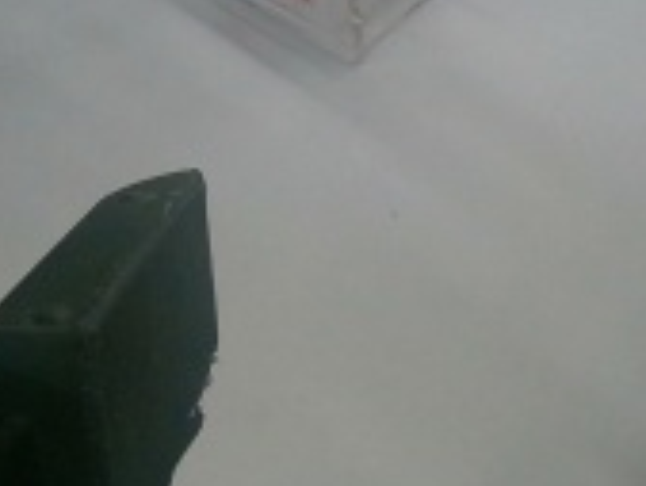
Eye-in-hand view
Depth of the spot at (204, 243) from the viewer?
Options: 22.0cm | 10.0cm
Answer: 10.0cm
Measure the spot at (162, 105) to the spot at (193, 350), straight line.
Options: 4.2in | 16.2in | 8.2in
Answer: 8.2in
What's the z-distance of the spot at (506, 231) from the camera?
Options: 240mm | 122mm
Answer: 240mm
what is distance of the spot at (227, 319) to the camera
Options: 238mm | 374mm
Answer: 238mm
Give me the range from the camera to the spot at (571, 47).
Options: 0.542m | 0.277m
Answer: 0.277m
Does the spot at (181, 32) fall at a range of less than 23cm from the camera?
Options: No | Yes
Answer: No
